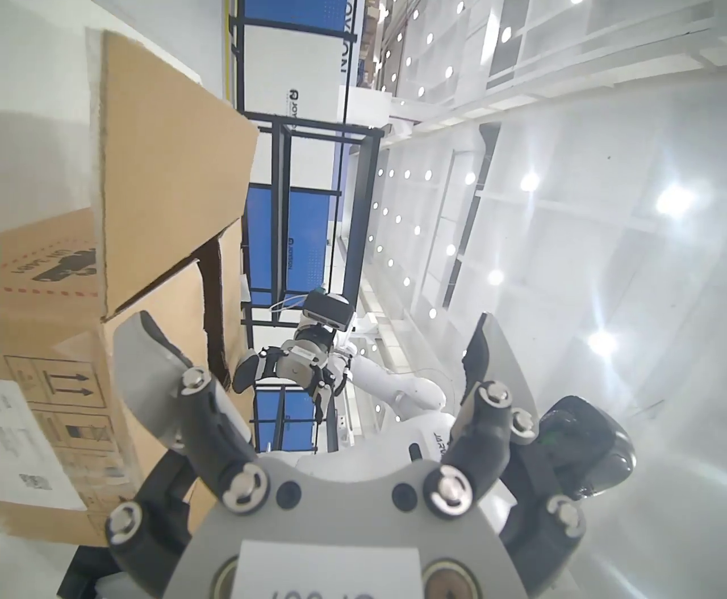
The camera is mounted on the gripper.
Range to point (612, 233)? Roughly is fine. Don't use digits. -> Three hundred forty-three centimetres.
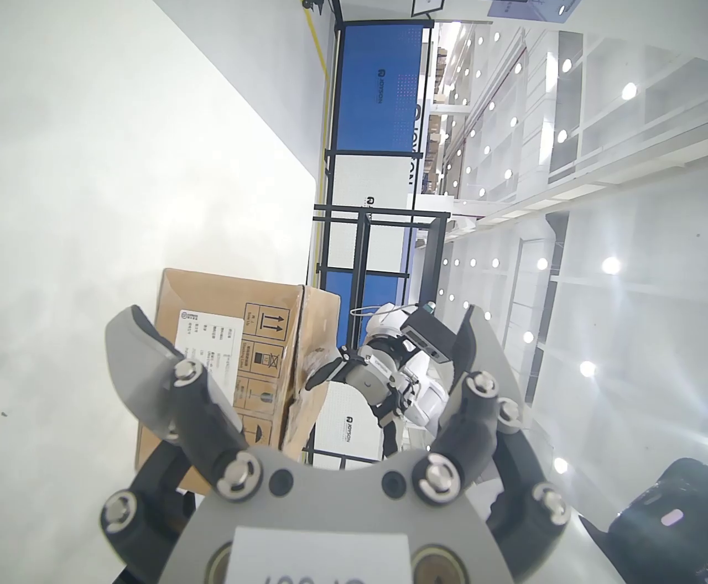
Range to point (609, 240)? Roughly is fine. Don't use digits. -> Three hundred eighty-three centimetres.
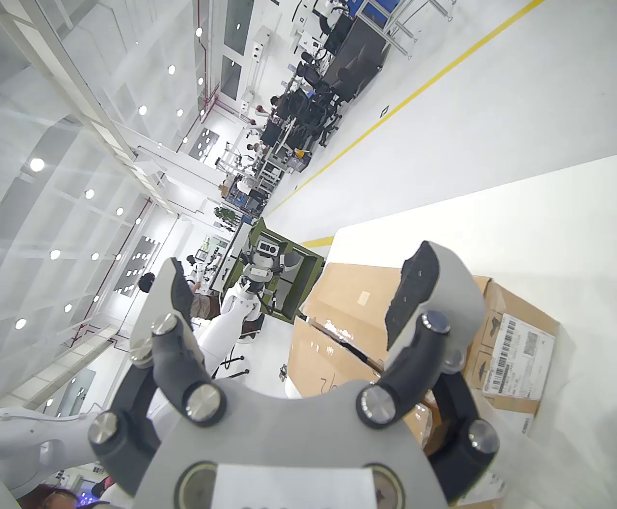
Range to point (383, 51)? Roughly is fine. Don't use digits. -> Three hundred twenty-seven centimetres.
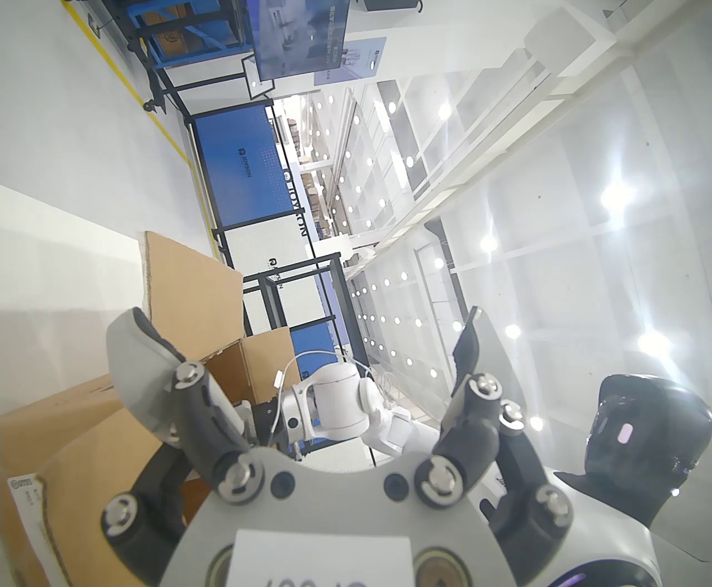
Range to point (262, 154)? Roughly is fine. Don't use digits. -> Three hundred sixteen centimetres.
